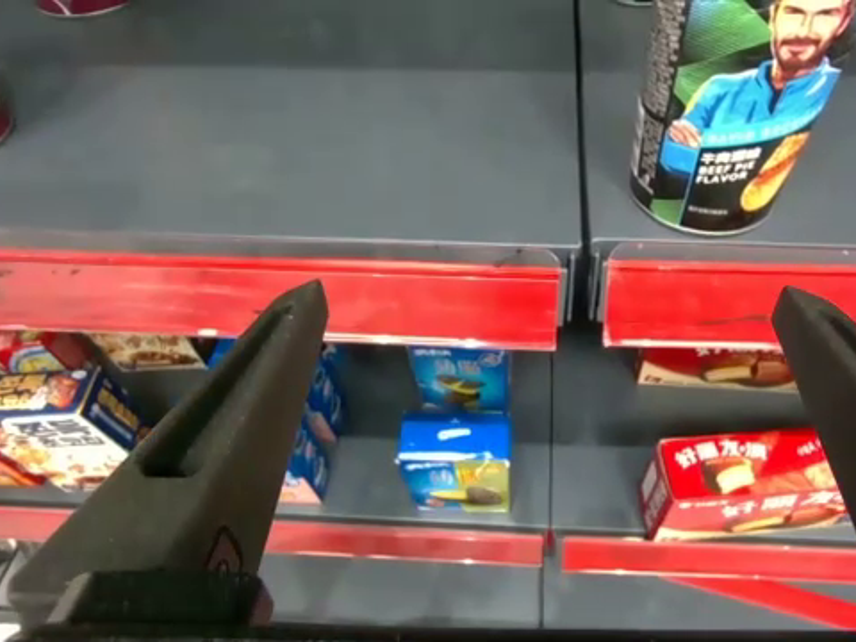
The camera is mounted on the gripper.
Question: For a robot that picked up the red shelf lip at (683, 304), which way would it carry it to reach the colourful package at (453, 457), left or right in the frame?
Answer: Left.

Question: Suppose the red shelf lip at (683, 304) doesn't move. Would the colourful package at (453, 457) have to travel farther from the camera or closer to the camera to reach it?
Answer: Closer.

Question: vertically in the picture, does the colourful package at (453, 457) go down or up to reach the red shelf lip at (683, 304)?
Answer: Up.

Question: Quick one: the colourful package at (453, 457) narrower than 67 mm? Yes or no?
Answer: No.

